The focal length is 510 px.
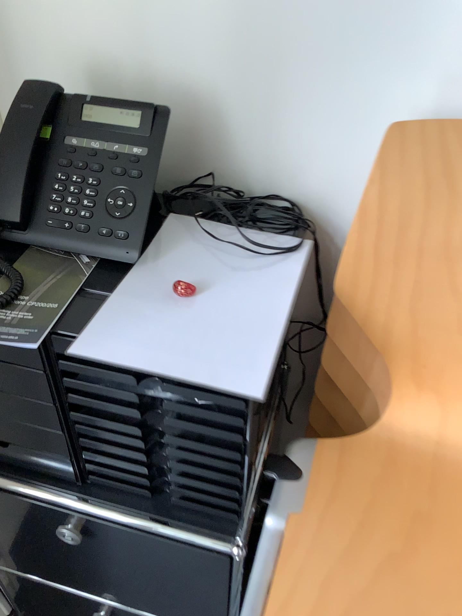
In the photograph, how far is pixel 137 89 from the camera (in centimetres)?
77

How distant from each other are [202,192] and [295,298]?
0.24 metres

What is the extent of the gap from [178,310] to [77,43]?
0.46 meters

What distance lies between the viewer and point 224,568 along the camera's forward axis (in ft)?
2.40

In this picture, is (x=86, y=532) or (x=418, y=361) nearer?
(x=418, y=361)

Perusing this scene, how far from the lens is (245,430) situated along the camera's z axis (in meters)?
0.97

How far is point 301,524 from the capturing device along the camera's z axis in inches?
23.9

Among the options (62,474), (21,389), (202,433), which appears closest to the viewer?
(202,433)

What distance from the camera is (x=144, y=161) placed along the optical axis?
66cm

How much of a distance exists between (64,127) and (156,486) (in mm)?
513

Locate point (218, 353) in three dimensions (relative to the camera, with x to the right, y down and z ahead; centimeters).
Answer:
(-1, 6, 54)

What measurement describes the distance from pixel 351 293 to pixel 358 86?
0.27 m

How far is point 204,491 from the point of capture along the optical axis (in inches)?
28.7

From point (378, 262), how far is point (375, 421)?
11.2 inches

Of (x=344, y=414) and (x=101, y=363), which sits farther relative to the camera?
(x=344, y=414)

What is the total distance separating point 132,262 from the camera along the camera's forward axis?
25.9 inches

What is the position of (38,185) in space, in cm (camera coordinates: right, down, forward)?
(-25, -15, 67)

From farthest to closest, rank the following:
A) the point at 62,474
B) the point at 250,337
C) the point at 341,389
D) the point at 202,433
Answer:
the point at 341,389 → the point at 62,474 → the point at 202,433 → the point at 250,337

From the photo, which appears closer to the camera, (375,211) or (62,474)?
(375,211)

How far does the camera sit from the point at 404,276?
2.17ft

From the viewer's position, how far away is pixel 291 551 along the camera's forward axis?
0.58 metres

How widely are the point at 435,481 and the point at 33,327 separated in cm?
55

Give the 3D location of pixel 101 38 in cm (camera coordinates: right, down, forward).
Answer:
(-19, -38, 74)
